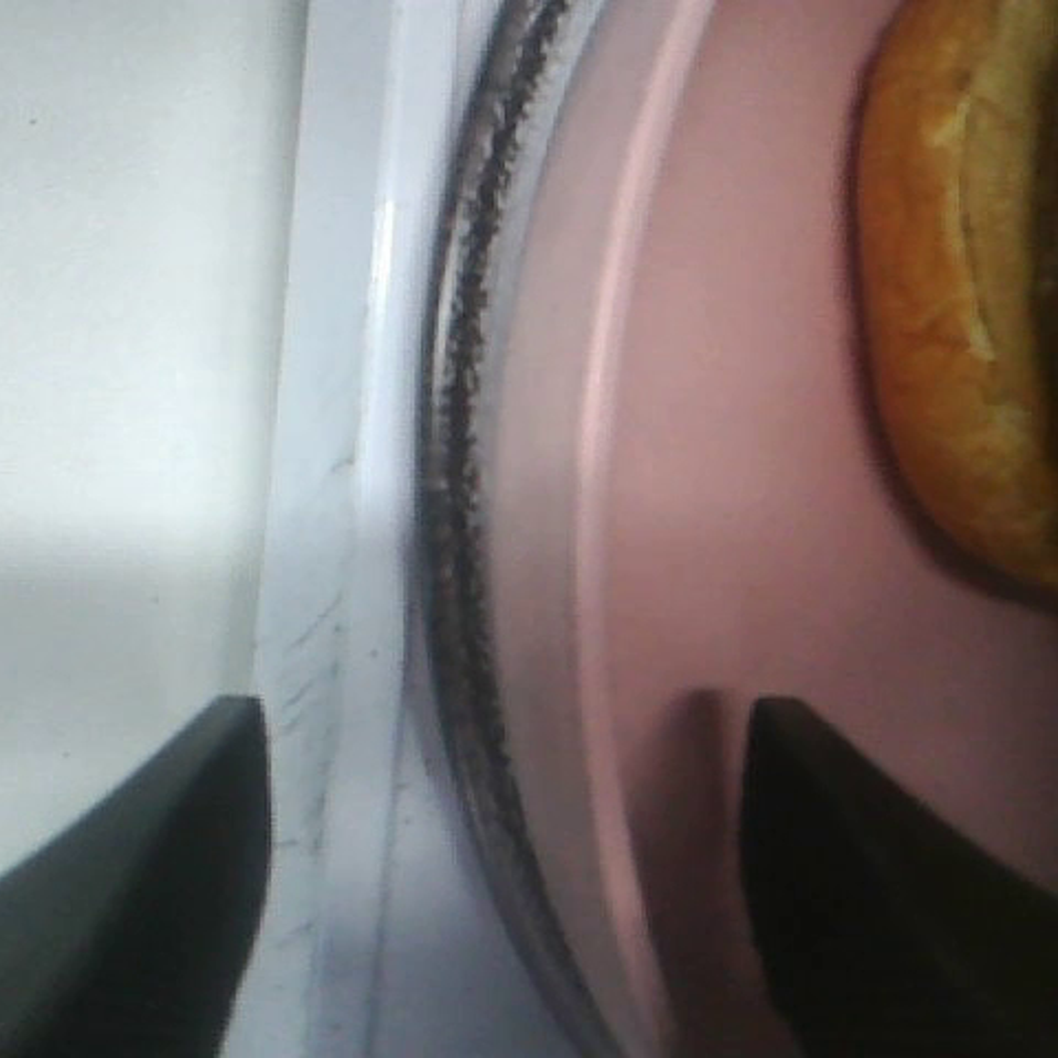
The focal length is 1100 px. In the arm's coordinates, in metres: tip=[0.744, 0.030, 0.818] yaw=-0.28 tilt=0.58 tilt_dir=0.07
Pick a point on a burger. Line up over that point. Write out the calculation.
Burger: at (1037, 221)
Where the gripper would land: (513, 771)
Offset right in the image ≈ 0.072 m
Offset up in the image ≈ 0.061 m
Image right, in the arm's axes = (cos(yaw), sin(yaw)) = (cos(-0.28), sin(-0.28)) = (0.961, -0.276)
Image up, in the arm's axes = (-sin(yaw), cos(yaw)) = (0.276, 0.961)
Move = offset right × image right + offset up × image up = 0.072 × (0.961, -0.276) + 0.061 × (0.276, 0.961) = (0.086, 0.039) m
New position = tip + move = (0.744, 0.030) + (0.086, 0.039) = (0.830, 0.069) m
Distance to move = √(0.086² + 0.039²) = 0.094 m
Lined up to begin with (within 0.02 m)? 0.094 ≥ 0.02, so no
